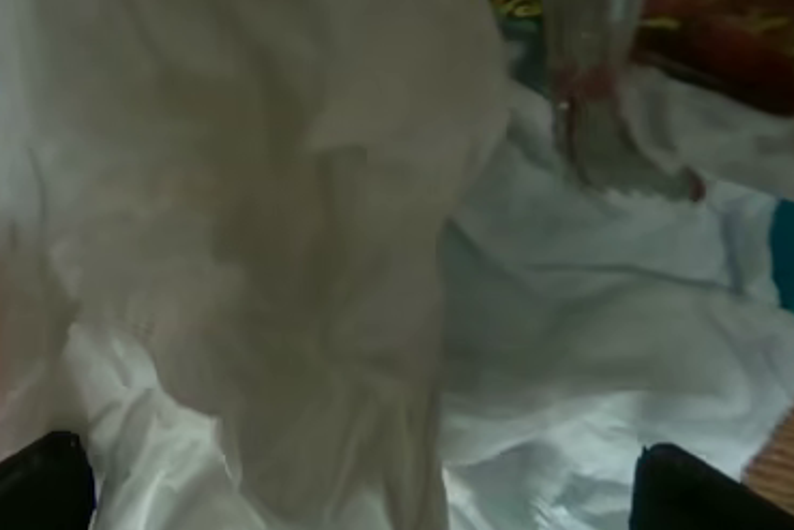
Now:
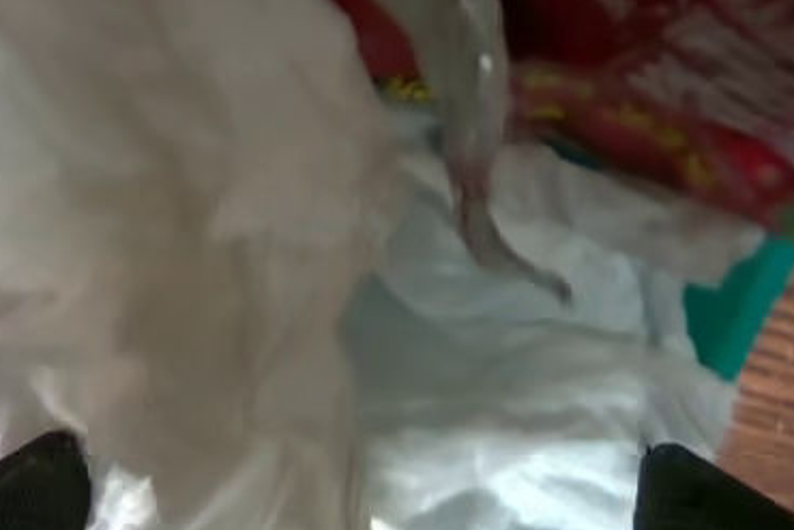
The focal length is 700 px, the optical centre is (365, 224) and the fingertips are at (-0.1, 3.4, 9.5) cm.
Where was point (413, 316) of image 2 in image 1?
[488, 261]
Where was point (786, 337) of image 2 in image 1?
out of view
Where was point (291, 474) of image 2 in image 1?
[367, 412]
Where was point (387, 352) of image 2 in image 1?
[466, 293]
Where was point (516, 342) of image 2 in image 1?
[593, 288]
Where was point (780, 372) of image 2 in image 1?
out of view
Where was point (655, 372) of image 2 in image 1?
[737, 320]
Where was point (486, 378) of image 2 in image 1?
[559, 327]
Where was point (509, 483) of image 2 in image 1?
[573, 435]
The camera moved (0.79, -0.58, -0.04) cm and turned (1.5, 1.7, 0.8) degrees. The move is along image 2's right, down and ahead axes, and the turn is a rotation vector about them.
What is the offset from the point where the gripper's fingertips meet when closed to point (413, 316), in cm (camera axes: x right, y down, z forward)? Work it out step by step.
In image 1: (488, 261)
Lens distortion: small
Without the rotation = (488, 261) rotated by (-1.5, -1.7, -0.8) degrees = (468, 278)
Disparity in x = 468 − 413 = 55 px
Pixels from centre = 468 − 365 = 103 px
Depth = (focal length × move right − pixels from centre × move ahead) / disparity = (700 × 0.79 − 103 × (-0.04)) / 55 = (553 − (-4.12)) / 55 = 557.12 / 55 = 10.1 cm
Right of the camera = (x − centre x) × depth / focal length = (413 − 365) × 10.1 / 700 = 0.7 cm
Down from the camera = (y − centre y) × depth / focal length = (316 − 224) × 10.1 / 700 = 1.3 cm
Offset = (right, down, depth) − fingertips = (0.7, 1.3, 10.1) − (-0.1, 3.4, 9.5) = (0.8, -2.1, 0.6) cm
Would closing now pinch that exact spot? maybe
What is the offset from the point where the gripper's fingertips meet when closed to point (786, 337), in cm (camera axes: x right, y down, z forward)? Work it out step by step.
In image 1: out of view, so can't triangulate
Estimated depth ≈ 11.5 cm
Right of the camera = (x − centre x) × depth / focal length = (786 − 365) × 11.5 / 700 = 6.9 cm
Down from the camera = (y − centre y) × depth / focal length = (337 − 224) × 11.5 / 700 = 1.9 cm
Offset = (right, down, depth) − fingertips = (6.9, 1.9, 11.5) − (-0.1, 3.4, 9.5) = (7.0, -1.5, 2.0) cm
Would closing now pinch that exact spot? no
